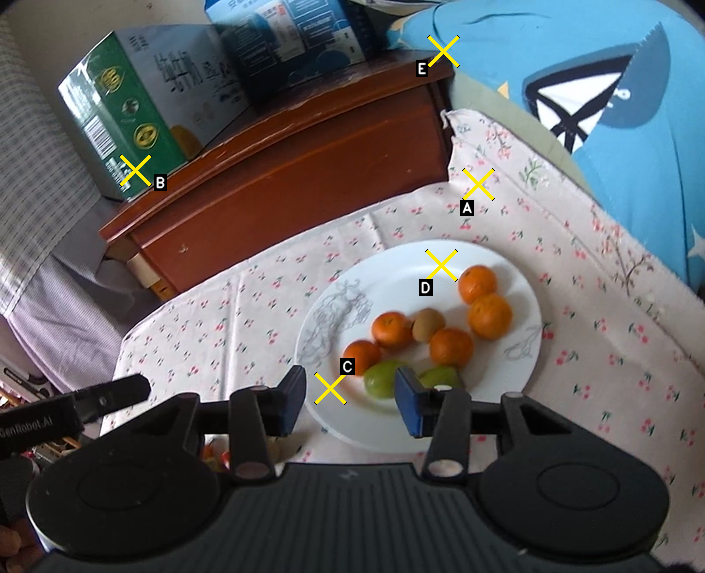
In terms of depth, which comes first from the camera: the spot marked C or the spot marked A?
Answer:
spot marked C
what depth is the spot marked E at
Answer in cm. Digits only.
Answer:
27.5
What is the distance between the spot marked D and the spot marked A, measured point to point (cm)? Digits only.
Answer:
12.2
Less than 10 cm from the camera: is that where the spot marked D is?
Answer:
no
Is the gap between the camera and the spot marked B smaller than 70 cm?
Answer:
yes
